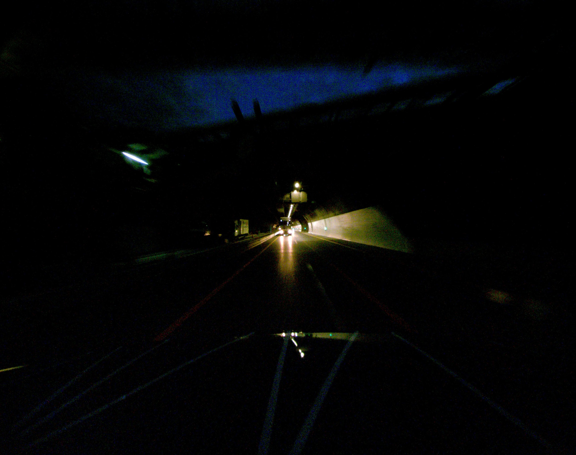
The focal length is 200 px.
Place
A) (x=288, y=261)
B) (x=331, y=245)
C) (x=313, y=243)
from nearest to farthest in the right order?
(x=288, y=261) → (x=331, y=245) → (x=313, y=243)

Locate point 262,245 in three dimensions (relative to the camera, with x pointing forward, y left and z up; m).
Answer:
(20.28, 2.64, -1.54)

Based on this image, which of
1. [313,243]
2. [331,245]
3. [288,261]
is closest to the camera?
[288,261]

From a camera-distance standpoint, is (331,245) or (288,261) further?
(331,245)

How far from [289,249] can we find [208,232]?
26.1 feet

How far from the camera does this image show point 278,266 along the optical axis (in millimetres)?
8711

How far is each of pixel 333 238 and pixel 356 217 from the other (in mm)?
8330

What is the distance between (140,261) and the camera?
38.3ft

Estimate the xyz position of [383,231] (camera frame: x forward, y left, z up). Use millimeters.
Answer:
(13820, -6424, -143)

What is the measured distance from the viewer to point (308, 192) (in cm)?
2905

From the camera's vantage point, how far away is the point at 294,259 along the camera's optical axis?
422 inches

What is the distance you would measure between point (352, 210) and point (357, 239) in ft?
9.44

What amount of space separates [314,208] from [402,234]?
86.8 ft

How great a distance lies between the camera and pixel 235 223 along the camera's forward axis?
2723 centimetres

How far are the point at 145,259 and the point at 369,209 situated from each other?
616 inches

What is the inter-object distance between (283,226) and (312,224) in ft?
38.2

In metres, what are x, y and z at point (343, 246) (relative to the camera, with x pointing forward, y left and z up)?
(16.94, -4.53, -1.36)

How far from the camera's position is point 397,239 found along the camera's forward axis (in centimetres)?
1186

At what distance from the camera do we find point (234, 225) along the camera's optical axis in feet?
87.8

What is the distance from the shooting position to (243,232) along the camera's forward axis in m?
30.5

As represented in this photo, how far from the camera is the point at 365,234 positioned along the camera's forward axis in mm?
17078
